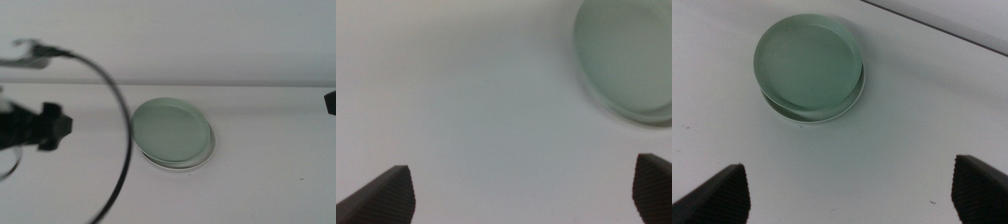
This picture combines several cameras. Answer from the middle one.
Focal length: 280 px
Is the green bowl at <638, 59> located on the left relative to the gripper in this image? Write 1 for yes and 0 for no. 0
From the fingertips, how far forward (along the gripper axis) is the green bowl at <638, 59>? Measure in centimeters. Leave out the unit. 30.0
